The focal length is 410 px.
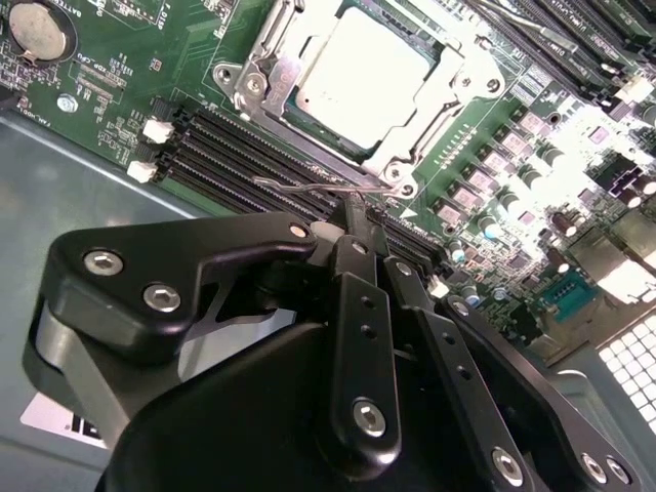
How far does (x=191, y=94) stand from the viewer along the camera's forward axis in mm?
169

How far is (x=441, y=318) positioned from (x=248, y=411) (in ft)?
0.189

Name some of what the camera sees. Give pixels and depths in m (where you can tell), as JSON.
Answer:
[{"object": "thin wire locking lever", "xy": [309, 187]}, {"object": "green motherboard", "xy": [113, 73], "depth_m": 0.165}, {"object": "cpu cover", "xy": [416, 109], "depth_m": 0.164}]

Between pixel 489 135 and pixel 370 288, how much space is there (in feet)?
0.372

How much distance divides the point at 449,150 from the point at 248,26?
0.098 metres

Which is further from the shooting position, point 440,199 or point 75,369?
point 440,199

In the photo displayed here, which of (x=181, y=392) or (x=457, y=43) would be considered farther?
(x=457, y=43)

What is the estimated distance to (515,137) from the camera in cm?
16.9

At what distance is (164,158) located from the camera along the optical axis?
0.558ft

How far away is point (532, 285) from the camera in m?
0.219

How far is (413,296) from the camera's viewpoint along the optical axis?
0.370ft

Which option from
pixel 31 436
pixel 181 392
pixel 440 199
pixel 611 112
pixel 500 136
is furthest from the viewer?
pixel 440 199

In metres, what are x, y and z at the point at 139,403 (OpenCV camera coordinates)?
(-0.029, 0.025, 0.063)

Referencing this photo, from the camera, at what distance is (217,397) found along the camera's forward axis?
0.064 metres

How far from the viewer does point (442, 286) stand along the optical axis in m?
0.199

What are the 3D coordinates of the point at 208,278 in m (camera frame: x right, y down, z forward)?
(-0.025, 0.007, 0.087)

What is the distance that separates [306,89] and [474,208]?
9.7 cm

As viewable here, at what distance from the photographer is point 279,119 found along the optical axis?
0.556 feet
